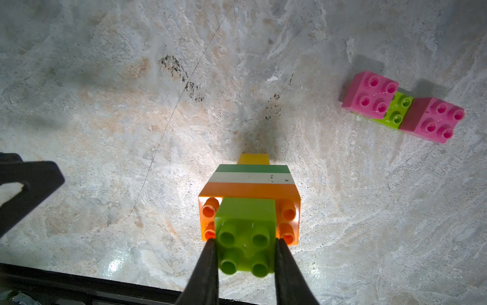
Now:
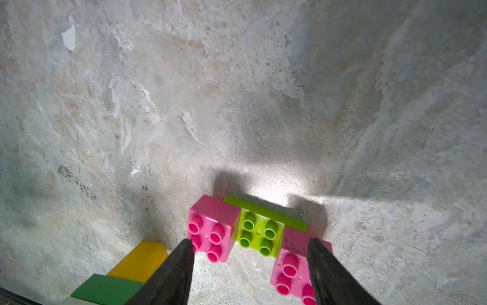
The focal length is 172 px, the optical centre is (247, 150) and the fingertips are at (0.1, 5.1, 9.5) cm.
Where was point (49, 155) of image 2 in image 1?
[156, 39]
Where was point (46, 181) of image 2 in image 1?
[129, 70]
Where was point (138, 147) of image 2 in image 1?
[290, 56]
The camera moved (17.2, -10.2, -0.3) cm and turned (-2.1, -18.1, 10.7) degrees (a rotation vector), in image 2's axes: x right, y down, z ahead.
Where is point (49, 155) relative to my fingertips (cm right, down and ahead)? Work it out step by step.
Same point in image 1: (156, 39)
Lens distortion: small
Corrected for the turn = (156, 39) rotated by (2.1, 18.1, -10.7) degrees = (199, 56)
Disparity in x = 199 - 49 = 150 px
Pixels from centre = 199 - 247 = -48 px
Depth = (focal length * move right - pixels from centre * move ahead) / disparity = (172 * 17.2 - (-48) * (-0.3)) / 150 = (2958.4 - 14.4) / 150 = 2944 / 150 = 19.6 cm
Right of the camera: about -22.8 cm
Down from the camera: about 0.5 cm
From the fingertips = (right, down, depth) - fingertips = (-22.8, 0.5, 19.6) - (0.1, 5.1, 9.5) = (-22.9, -4.6, 10.1) cm
Between the fingers? no
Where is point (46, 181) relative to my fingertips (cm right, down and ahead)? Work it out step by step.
Same point in image 1: (129, 70)
Lens distortion: small
Corrected for the turn = (129, 70) rotated by (2.1, 18.1, -10.7) degrees = (184, 91)
Disparity in x = 184 - 46 = 138 px
Pixels from centre = 184 - 247 = -63 px
Depth = (focal length * move right - pixels from centre * move ahead) / disparity = (172 * 17.2 - (-63) * (-0.3)) / 138 = (2958.4 - 18.9) / 138 = 2939.5 / 138 = 21.3 cm
Right of the camera: about -25.1 cm
Down from the camera: about 3.6 cm
From the fingertips = (right, down, depth) - fingertips = (-25.1, 3.6, 21.3) - (0.1, 5.1, 9.5) = (-25.2, -1.5, 11.8) cm
Between the fingers? no
